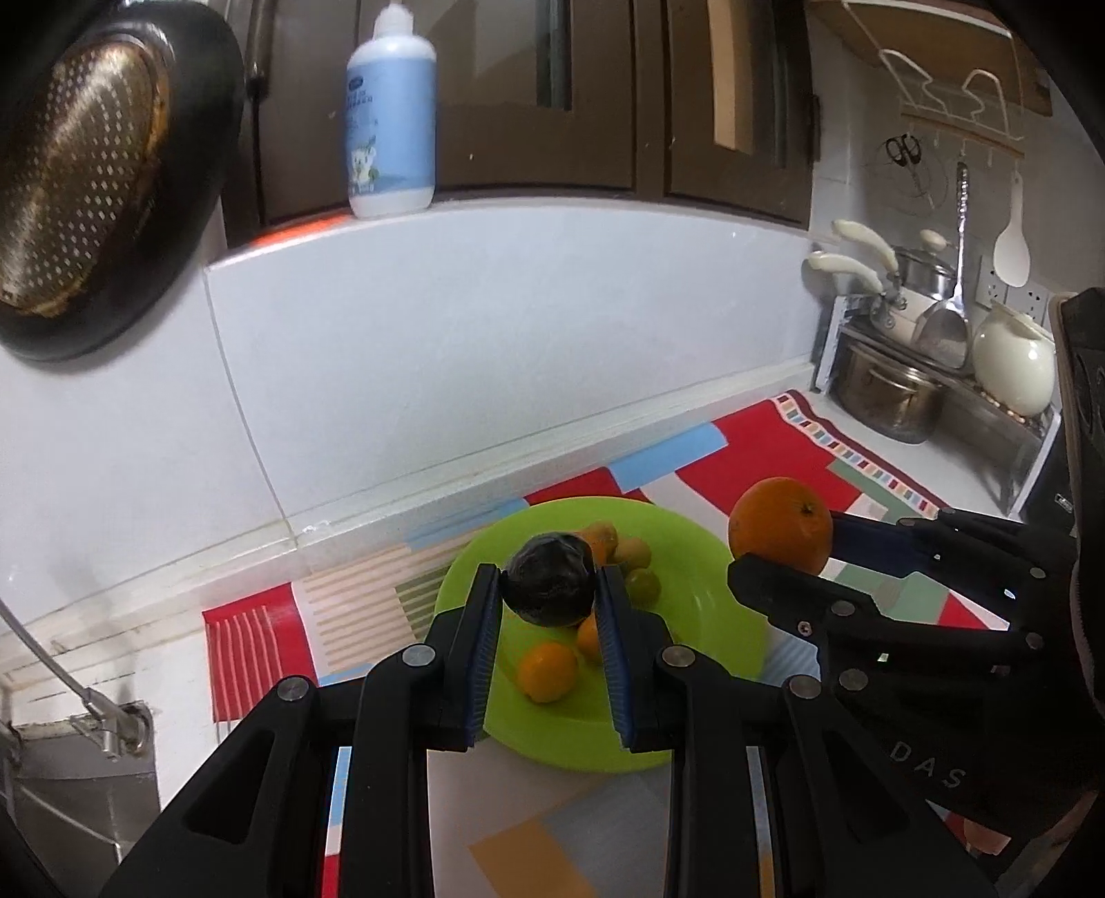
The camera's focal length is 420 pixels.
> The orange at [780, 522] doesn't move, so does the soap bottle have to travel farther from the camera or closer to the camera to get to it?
closer
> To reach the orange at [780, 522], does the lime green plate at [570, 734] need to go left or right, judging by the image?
right
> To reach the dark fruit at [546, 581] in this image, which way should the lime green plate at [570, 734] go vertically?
up
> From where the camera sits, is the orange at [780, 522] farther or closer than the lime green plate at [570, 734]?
closer
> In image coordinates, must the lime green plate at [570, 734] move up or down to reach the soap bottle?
up
